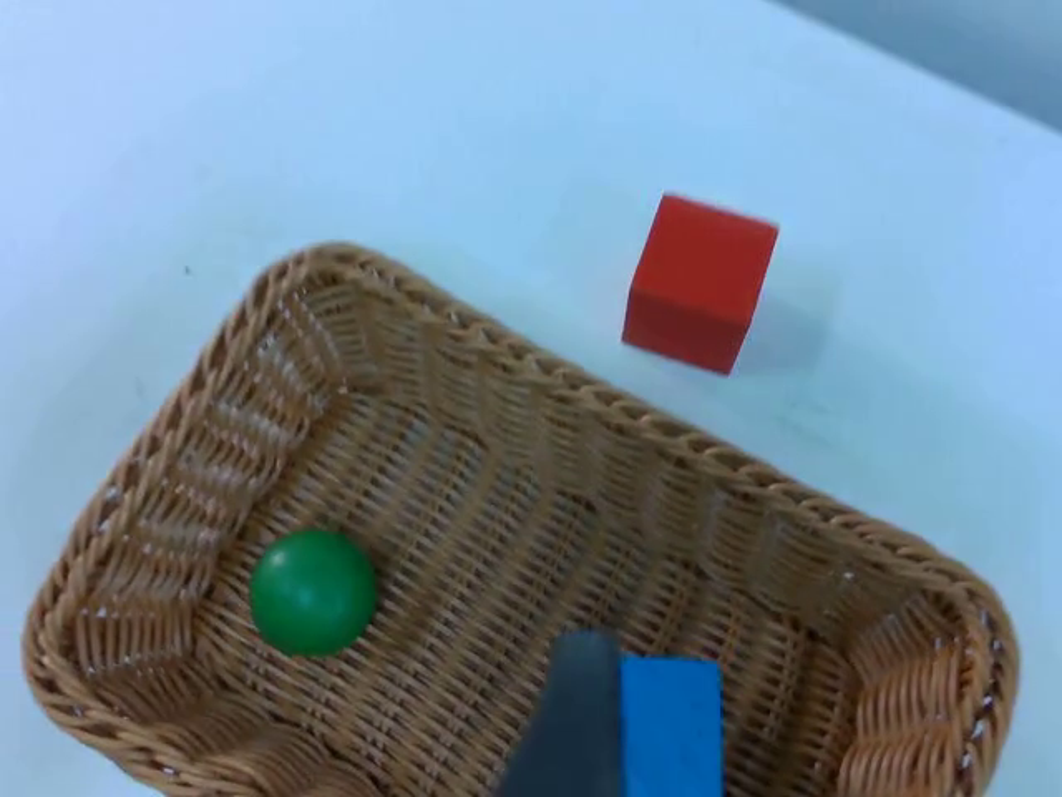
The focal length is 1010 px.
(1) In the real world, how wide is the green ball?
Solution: 4.4 centimeters
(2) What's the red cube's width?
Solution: 4.8 centimeters
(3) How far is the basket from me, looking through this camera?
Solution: 40.4 centimeters
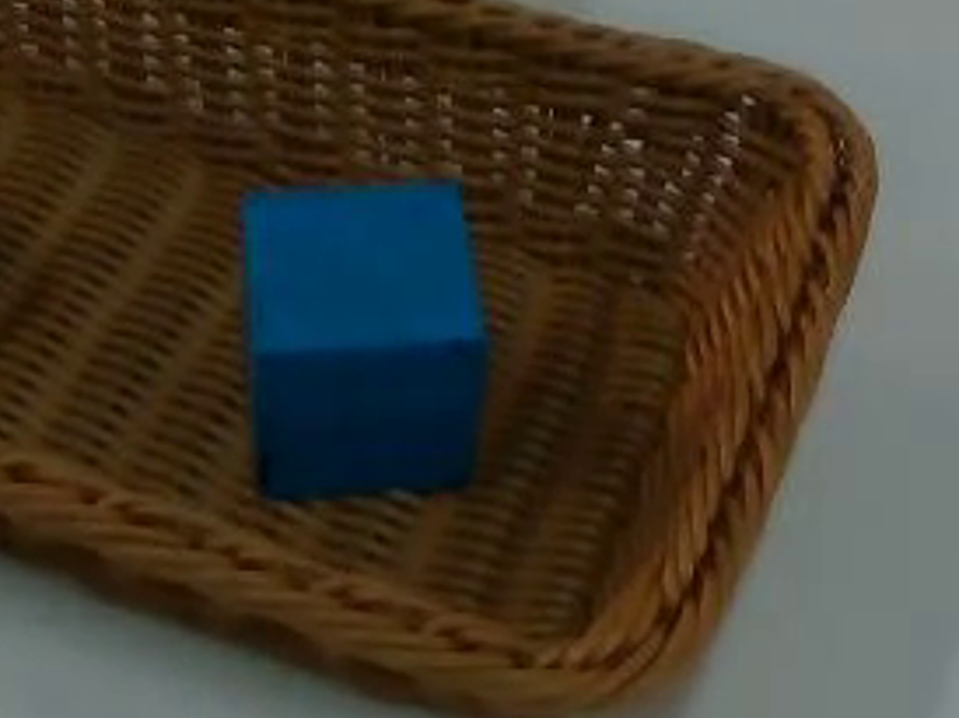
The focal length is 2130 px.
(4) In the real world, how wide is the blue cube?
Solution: 5.0 centimeters
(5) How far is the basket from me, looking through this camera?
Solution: 57.8 centimeters
